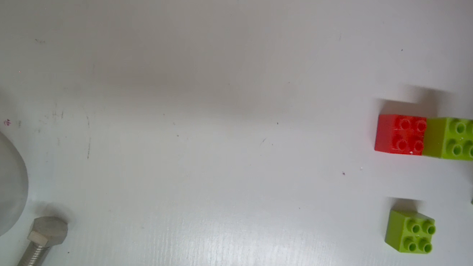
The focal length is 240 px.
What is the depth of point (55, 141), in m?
0.186
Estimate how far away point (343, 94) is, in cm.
21.7
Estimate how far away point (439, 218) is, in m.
0.247
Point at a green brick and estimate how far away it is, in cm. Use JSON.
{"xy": [410, 227], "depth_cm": 21.8}
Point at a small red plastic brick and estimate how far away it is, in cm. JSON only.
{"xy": [400, 129], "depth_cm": 20.9}
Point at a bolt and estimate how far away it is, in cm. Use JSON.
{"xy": [49, 228], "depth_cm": 17.8}
